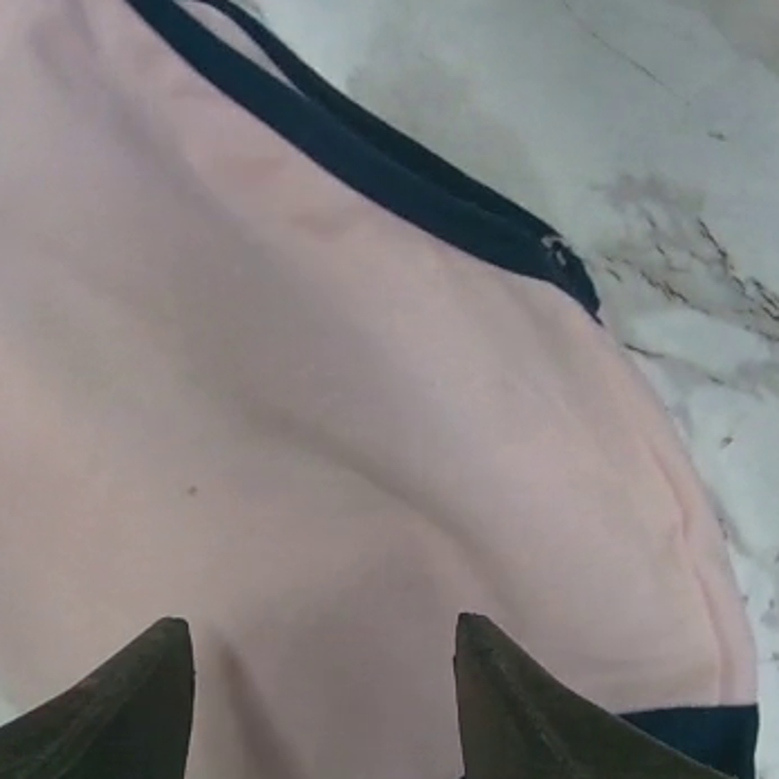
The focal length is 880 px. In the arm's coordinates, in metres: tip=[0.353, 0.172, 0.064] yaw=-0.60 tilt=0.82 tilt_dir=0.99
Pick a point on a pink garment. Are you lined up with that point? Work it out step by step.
Pink garment: pixel (194, 382)
Going straight down, the gripper lands at: (330, 605)
Error right in the image ≈ -0.029 m
Error up in the image ≈ 0.047 m
Image right, in the arm's axes = (cos(yaw), sin(yaw)) = (cos(-0.60), sin(-0.60)) = (0.825, -0.565)
Image up, in the arm's axes = (-sin(yaw), cos(yaw)) = (0.565, 0.825)
Move = error right * image right + error up * image up = -0.029 * (0.825, -0.565) + 0.047 * (0.565, 0.825) = (0.003, 0.055) m
Goal = tip + move = (0.353, 0.172) + (0.003, 0.055) = (0.356, 0.227) m
Distance to move = sqrt(0.003^2 + 0.055^2) = 0.055 m
Lined up (within 0.02 m)? 0.055 >= 0.02, so no
